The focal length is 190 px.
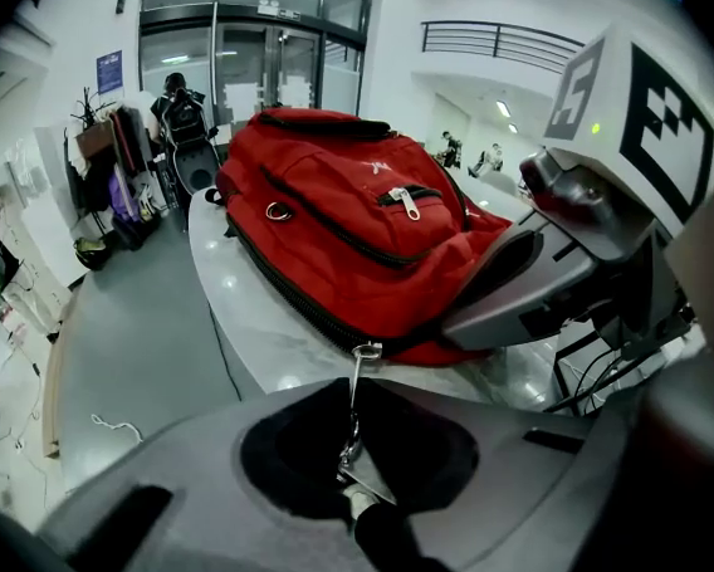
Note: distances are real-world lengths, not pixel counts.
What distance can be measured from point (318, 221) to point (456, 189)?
0.718 ft

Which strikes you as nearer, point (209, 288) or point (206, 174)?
point (209, 288)

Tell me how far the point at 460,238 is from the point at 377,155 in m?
0.18

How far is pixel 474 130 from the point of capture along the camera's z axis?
4.75 m

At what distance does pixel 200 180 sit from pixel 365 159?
1.59 metres

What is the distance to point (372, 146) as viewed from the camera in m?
0.25

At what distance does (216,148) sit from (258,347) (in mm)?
2073

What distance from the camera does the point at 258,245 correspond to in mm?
160

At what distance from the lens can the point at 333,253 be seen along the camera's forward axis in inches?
6.62

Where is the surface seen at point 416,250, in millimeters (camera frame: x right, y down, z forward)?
(56, -33, 173)

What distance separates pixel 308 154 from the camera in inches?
7.15

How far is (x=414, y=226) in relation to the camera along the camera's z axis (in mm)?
170

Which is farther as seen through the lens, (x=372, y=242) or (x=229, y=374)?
(x=229, y=374)

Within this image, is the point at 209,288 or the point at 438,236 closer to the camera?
the point at 209,288

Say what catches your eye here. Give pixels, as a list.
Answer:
- slider [366,350]

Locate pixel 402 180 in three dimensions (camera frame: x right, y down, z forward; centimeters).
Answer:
(5.1, -11.8, 19.3)

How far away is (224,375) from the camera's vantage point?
76.8 centimetres

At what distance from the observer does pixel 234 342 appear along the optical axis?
0.406 ft
